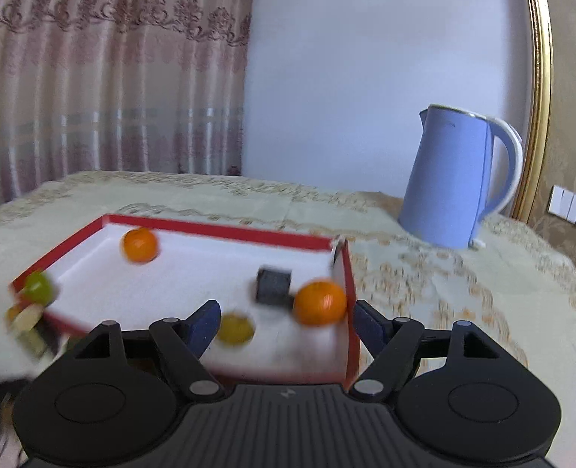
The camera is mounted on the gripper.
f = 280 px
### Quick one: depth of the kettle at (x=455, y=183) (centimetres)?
39 cm.

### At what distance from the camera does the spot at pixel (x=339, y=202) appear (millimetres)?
563 mm.

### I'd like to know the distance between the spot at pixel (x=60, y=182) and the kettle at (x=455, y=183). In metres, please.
0.92 m.

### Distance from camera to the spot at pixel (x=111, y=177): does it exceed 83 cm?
No.

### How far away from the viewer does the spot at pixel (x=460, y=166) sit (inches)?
15 in.

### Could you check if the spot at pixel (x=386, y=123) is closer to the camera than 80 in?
Yes.

